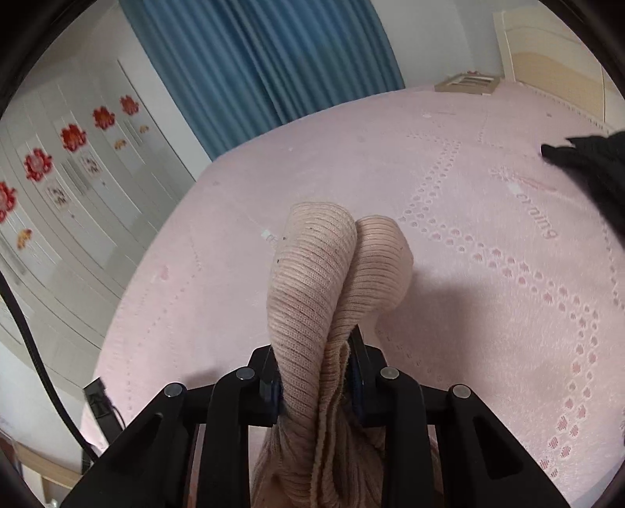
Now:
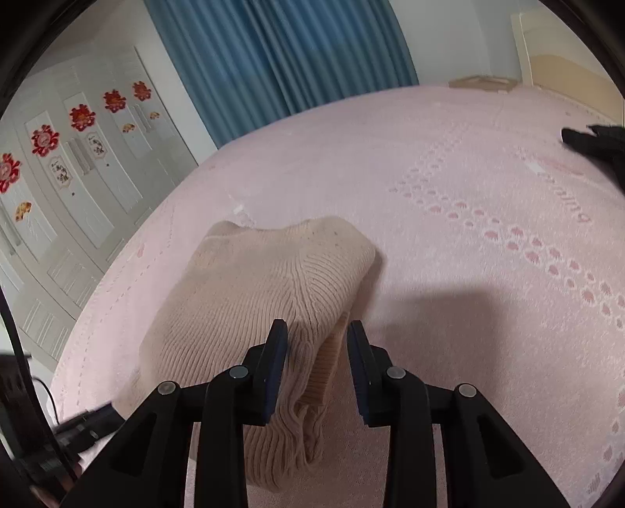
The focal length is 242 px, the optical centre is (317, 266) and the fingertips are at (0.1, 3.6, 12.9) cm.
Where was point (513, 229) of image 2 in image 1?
[494, 250]
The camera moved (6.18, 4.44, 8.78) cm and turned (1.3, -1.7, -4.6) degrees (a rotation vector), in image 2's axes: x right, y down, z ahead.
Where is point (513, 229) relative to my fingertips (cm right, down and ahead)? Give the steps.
In image 1: (494, 250)
Lens distortion: too large to triangulate
Estimated depth: about 19.1 cm
Right of the camera: about 20.9 cm
Down from the camera: about -3.9 cm
Offset = (right, down, depth) - fingertips = (20.9, -3.9, 19.1) - (0.1, 3.6, 12.9) = (20.8, -7.5, 6.2) cm
Between the fingers? no
